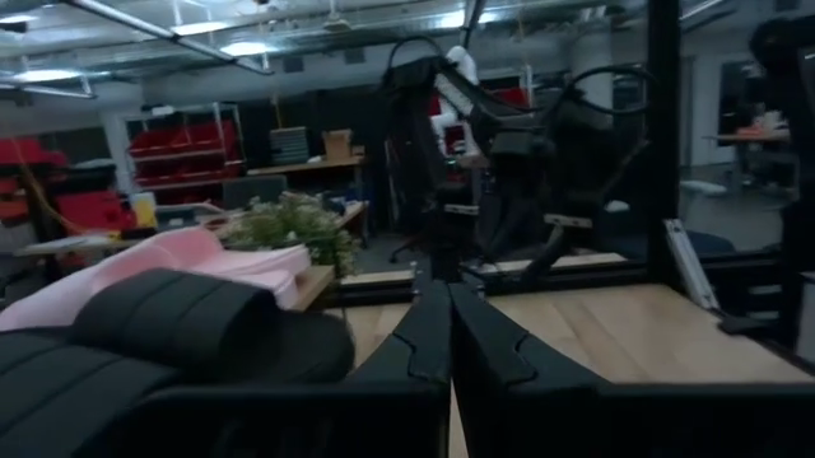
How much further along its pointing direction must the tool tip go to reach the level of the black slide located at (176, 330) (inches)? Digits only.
3.0
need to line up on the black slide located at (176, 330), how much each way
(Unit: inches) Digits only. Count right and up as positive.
(-4.9, -2.3)
